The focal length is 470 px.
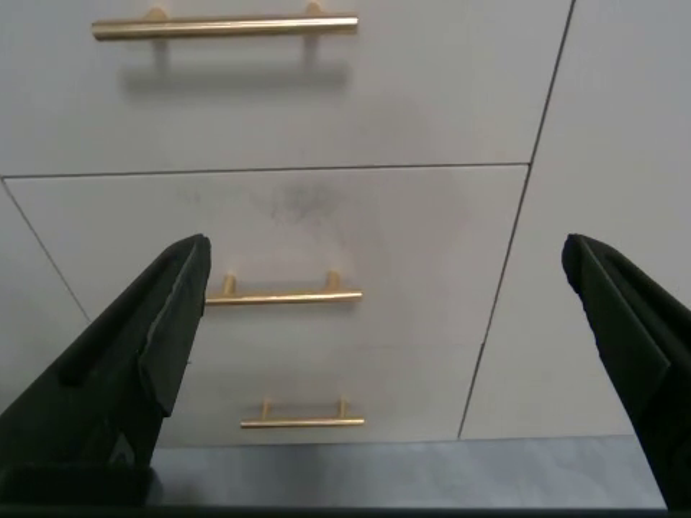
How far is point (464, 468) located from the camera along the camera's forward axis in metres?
0.682

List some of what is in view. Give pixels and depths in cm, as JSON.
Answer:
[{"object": "drawer bank", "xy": [285, 216], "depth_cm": 37.7}]

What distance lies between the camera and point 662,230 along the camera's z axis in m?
0.397

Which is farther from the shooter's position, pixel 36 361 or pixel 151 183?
pixel 36 361

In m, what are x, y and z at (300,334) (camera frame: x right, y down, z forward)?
(-0.047, 0.078, 0.488)

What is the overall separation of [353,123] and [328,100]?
23mm

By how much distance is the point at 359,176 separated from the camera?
1.149ft

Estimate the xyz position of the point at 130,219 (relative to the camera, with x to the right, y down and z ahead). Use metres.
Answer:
(-0.171, -0.032, 0.376)

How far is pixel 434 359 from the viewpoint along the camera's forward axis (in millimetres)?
526

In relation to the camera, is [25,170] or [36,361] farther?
[36,361]

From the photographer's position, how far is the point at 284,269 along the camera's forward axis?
42.0 centimetres

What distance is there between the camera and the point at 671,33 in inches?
10.96

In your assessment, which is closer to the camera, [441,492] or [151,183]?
[151,183]

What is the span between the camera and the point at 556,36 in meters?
0.280

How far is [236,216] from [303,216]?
0.173 ft

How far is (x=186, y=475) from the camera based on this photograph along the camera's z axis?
2.354 ft

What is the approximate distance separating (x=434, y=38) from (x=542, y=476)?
63.9cm

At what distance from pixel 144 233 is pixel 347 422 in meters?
0.333
